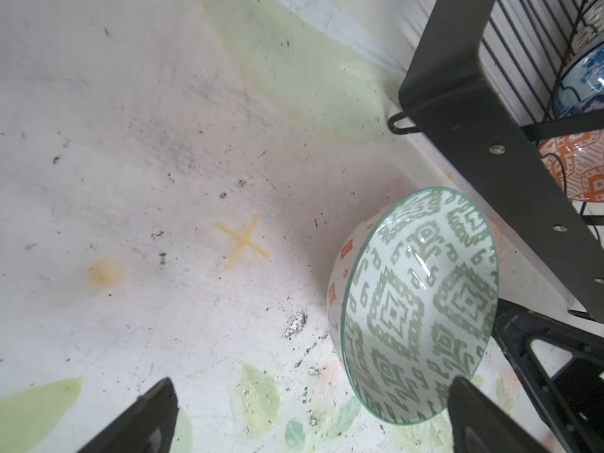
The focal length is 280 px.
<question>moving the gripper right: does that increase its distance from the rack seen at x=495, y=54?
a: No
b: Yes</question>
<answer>a: No</answer>
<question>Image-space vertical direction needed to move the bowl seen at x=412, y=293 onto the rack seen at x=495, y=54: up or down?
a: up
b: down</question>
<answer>a: up</answer>
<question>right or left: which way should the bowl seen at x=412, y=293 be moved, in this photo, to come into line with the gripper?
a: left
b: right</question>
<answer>a: left</answer>
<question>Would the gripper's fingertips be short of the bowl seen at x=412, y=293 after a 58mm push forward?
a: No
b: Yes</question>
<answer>b: Yes</answer>
